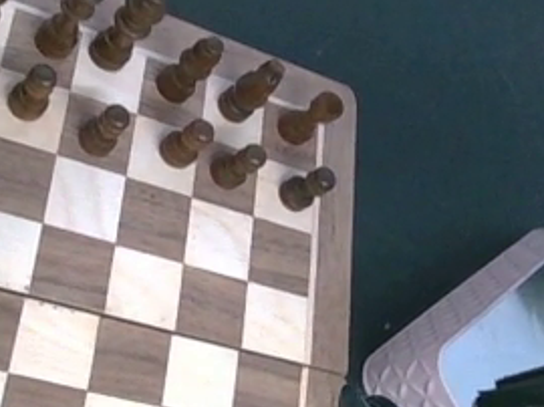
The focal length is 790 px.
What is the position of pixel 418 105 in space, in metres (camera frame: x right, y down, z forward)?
(0.082, -0.056, 0.464)

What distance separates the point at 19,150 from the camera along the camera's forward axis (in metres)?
0.299

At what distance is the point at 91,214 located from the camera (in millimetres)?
309

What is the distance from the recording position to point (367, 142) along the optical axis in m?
0.435

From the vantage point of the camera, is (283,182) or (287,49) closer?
(283,182)

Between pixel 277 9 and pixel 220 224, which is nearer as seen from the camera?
pixel 220 224

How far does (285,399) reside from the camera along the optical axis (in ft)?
1.093

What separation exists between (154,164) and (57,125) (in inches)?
1.74

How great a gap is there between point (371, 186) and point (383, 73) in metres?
0.072

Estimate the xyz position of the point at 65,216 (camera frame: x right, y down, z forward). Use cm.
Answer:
(-8.1, 0.5, 30.2)

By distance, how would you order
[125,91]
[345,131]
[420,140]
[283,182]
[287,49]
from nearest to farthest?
[125,91] → [283,182] → [345,131] → [287,49] → [420,140]

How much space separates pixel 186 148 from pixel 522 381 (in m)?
0.178

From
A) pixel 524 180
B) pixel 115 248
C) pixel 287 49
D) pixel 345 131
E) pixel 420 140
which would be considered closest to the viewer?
pixel 115 248

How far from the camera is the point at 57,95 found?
31.5cm

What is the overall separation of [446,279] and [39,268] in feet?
0.757

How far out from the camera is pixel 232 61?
1.214 feet

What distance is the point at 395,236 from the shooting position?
42.6 cm

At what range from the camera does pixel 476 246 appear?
0.456 m

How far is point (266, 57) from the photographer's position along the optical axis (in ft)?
1.258

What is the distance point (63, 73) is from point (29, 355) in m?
0.117

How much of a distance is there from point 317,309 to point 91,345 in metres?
0.106

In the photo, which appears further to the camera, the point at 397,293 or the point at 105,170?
the point at 397,293

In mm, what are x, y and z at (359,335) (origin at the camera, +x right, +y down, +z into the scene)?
(41, 63, 396)
